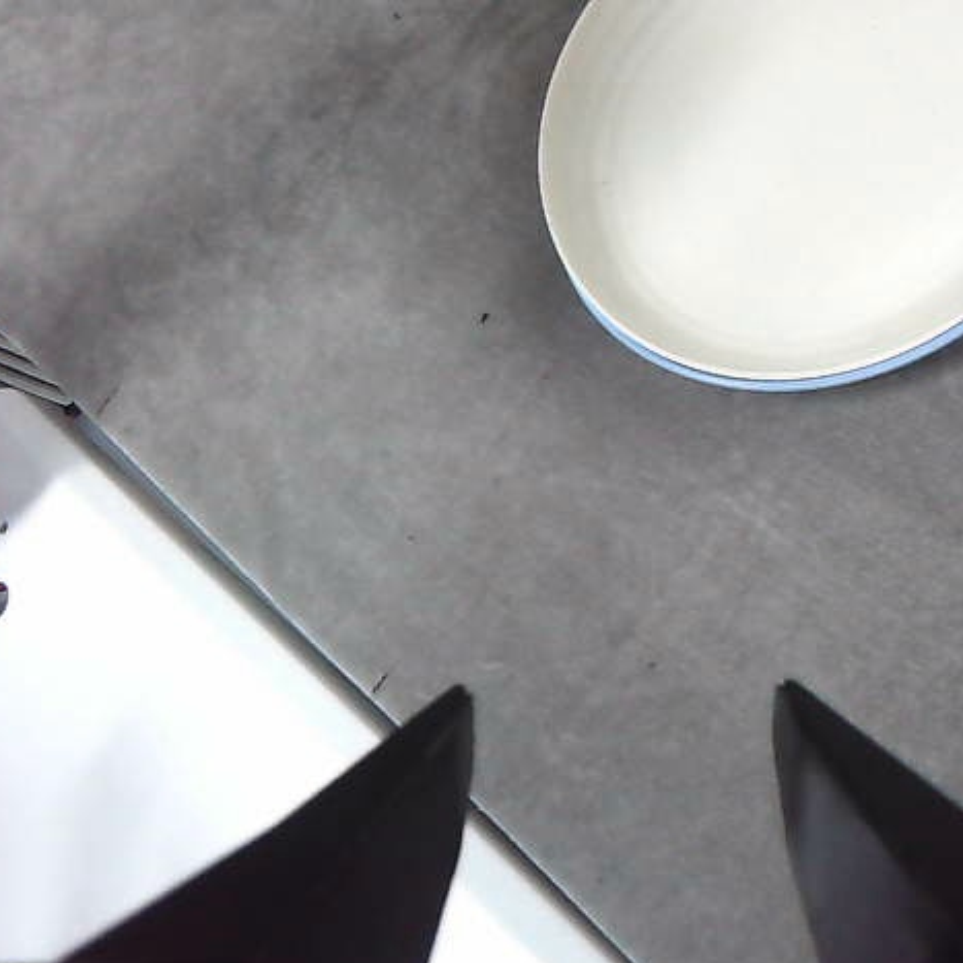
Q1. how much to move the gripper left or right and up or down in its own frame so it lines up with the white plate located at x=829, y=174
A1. 3.1 in right / 2.2 in up

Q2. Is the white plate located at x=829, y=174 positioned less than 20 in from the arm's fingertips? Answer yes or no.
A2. Yes

